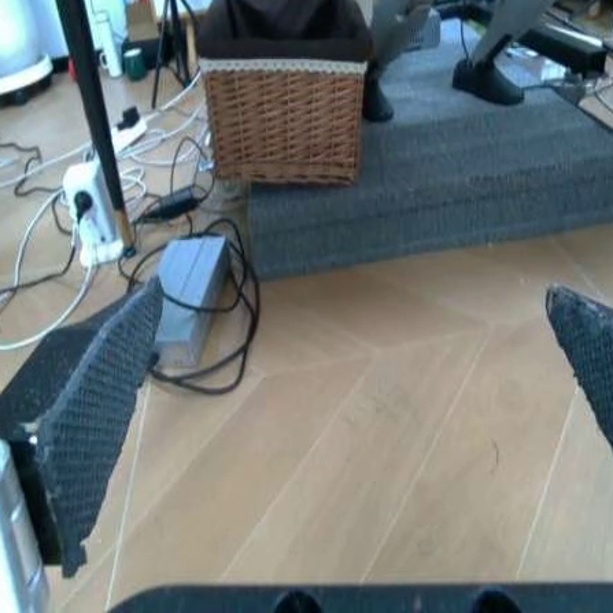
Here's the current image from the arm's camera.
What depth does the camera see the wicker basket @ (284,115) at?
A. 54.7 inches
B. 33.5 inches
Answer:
B. 33.5 inches
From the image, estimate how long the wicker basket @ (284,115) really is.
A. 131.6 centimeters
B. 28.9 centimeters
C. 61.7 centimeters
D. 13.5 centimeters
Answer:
B. 28.9 centimeters
